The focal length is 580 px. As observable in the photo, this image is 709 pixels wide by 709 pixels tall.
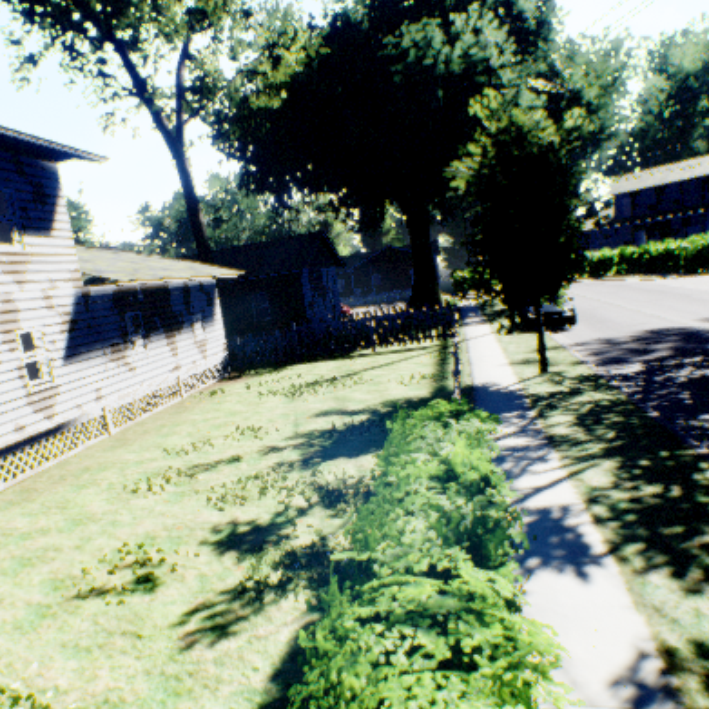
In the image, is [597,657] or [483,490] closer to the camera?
[483,490]

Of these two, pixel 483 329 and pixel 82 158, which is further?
pixel 483 329

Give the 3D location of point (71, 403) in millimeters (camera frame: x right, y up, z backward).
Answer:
(-7825, -1360, -15022)

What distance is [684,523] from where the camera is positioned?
292 inches

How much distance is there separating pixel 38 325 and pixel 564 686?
48.5 ft

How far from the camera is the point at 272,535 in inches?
333

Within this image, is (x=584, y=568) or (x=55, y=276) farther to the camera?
(x=55, y=276)

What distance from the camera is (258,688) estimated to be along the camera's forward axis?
5.18 metres

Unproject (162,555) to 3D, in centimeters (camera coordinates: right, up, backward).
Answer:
(-287, -299, -816)

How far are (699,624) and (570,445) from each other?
534 centimetres

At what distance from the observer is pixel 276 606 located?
21.4 ft

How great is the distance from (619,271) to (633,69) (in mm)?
17577

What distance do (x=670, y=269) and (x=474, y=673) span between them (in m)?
51.3

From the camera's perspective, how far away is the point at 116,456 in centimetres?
1431

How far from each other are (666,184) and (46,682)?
72810 millimetres

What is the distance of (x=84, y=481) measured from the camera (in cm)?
1240

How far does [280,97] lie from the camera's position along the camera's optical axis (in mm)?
33737

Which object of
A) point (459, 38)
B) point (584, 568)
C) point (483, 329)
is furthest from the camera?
point (459, 38)

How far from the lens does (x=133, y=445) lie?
15.3 meters

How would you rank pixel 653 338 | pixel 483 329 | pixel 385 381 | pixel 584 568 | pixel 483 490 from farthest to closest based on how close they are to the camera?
pixel 483 329
pixel 653 338
pixel 385 381
pixel 584 568
pixel 483 490

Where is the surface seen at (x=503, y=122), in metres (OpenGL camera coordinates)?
(3.64, 5.86, -15.67)

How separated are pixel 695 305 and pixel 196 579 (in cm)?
2689

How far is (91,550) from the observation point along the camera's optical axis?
28.2 feet
